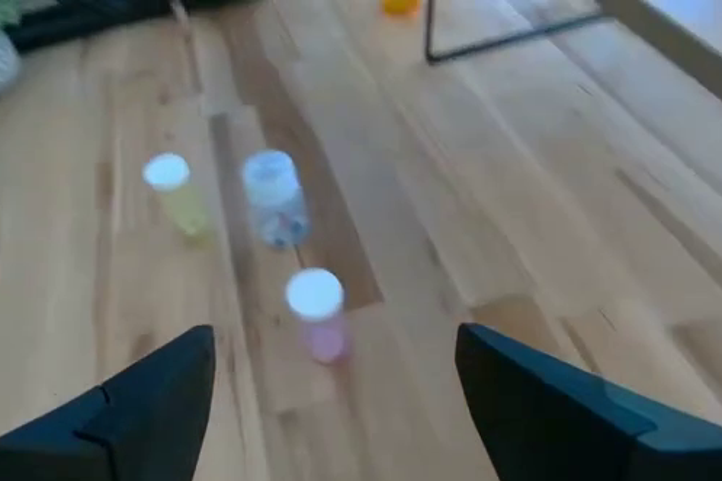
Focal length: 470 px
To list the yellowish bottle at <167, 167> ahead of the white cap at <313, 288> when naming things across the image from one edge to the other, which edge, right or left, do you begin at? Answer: left
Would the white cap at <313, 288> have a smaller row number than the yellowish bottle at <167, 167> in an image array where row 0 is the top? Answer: no
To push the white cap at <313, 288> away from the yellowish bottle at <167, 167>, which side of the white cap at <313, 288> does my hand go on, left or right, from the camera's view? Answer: left
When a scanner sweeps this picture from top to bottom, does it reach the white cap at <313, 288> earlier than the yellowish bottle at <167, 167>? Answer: no
